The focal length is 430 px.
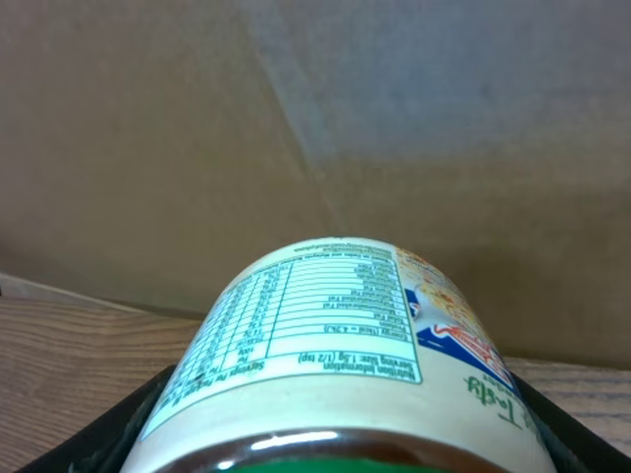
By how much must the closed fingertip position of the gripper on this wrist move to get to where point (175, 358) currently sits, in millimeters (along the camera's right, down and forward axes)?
(-100, 48, 199)

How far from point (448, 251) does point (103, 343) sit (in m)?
0.285

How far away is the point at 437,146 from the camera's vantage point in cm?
14.2

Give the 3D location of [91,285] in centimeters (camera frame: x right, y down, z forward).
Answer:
(-18.8, 4.1, 37.0)

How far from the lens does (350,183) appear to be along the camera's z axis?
0.557 ft

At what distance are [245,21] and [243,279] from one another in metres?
0.094

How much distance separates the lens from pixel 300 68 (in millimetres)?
145

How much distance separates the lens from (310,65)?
0.466 ft

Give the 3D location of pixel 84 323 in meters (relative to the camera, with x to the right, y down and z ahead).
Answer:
(-0.194, 0.074, 0.371)

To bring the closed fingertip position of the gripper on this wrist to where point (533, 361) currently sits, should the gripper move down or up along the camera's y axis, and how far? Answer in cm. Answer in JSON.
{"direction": "down", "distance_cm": 2.4}

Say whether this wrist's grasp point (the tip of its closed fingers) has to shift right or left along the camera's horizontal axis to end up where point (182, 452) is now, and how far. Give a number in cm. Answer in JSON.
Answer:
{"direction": "left", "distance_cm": 2.3}

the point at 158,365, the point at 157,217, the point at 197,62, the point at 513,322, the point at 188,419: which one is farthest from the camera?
the point at 158,365

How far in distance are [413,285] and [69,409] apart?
0.995 feet

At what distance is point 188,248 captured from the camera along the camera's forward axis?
0.849ft

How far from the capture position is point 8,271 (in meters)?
0.451

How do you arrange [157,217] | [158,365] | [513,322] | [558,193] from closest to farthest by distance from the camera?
[558,193] < [513,322] < [157,217] < [158,365]

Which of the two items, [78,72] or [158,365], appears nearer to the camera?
[78,72]

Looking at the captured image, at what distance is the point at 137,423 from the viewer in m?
0.070

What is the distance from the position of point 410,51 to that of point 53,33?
0.153m

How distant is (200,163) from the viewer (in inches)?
7.91

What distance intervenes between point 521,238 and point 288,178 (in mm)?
96

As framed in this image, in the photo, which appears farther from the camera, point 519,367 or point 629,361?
point 519,367

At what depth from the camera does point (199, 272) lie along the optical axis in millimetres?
274

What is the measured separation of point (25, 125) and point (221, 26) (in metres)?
0.160

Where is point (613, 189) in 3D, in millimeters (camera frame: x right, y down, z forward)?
(92, -14, 125)

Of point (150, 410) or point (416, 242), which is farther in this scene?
point (416, 242)

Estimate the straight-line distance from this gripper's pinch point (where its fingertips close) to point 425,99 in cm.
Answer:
9.1
